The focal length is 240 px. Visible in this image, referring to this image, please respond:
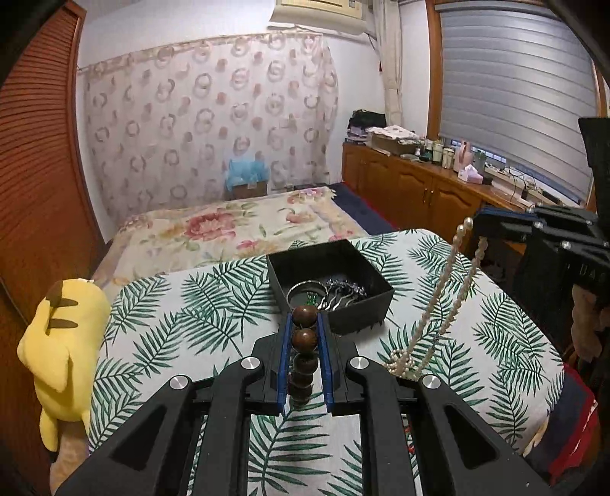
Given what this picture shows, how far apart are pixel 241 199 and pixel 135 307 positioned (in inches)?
45.87

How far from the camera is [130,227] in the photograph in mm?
1042

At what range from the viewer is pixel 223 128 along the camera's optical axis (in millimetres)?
1690

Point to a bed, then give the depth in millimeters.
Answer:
[228, 228], 1110 millimeters

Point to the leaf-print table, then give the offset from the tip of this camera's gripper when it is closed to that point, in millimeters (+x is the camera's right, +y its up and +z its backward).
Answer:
(183, 327), offset (-167, -59, -152)

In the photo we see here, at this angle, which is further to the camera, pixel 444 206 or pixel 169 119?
pixel 169 119

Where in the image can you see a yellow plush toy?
(64, 343)

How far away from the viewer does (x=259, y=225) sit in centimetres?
115.0

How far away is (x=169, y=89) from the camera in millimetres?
1285

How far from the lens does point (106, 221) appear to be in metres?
1.59

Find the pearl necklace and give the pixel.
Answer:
[455,305]

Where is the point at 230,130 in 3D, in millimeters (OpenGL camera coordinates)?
(-637, 1114, -1729)

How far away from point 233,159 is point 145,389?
2032mm

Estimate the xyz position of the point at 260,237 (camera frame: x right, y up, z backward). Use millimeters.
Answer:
(-198, 102, -1044)

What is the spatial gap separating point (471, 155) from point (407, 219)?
2.328 feet

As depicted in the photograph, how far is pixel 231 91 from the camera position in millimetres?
1527

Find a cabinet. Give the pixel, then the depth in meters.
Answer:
[426, 190], 1.392 meters

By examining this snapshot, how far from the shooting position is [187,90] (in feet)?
4.49

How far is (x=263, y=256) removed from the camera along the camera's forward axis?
1.358ft

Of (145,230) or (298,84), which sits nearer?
(145,230)

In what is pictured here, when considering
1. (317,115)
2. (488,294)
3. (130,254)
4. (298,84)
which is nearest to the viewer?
(488,294)

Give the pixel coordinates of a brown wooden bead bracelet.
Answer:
(304, 337)

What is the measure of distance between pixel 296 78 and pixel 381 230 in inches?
63.91
